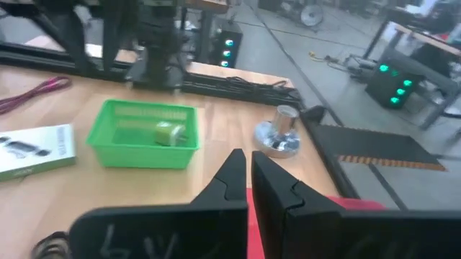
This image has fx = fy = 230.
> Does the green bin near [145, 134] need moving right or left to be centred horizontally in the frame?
right
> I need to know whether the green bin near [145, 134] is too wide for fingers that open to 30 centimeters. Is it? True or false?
false
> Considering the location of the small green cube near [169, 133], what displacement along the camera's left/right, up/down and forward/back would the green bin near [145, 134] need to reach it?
5.2 centimeters right, 0.3 centimeters up, 2.9 centimeters back
